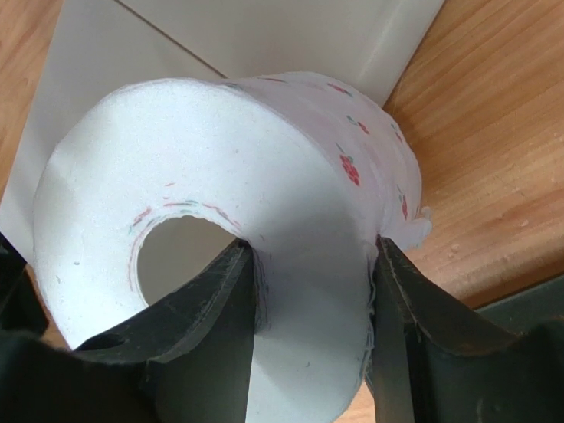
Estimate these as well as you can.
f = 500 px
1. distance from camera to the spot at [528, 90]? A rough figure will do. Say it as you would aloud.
twenty-three centimetres
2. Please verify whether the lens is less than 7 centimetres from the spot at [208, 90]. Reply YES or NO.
NO
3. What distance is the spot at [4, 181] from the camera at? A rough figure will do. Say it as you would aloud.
forty-eight centimetres
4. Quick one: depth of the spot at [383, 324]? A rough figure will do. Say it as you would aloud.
ten centimetres
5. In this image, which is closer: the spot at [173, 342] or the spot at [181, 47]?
the spot at [173, 342]
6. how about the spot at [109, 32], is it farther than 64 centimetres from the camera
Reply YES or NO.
NO
